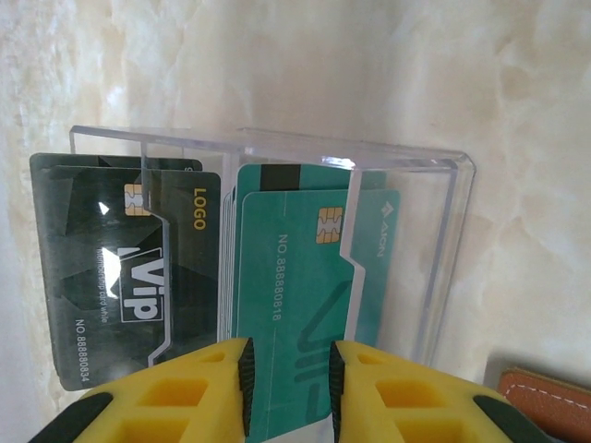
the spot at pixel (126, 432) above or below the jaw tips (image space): below
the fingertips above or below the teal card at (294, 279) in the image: below
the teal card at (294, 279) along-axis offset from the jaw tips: 0.020 m
